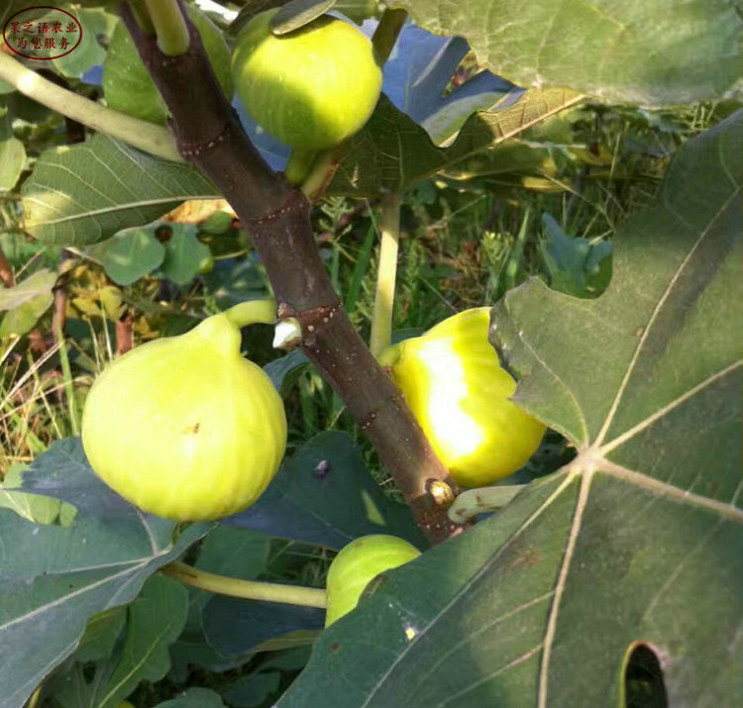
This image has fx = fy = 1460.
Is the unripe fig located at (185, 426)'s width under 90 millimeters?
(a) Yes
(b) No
(a)
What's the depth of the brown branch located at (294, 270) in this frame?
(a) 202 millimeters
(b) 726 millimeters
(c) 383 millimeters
(c)
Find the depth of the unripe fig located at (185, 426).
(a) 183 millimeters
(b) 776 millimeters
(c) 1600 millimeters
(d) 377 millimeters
(d)
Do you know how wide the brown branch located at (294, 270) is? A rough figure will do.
14 millimeters
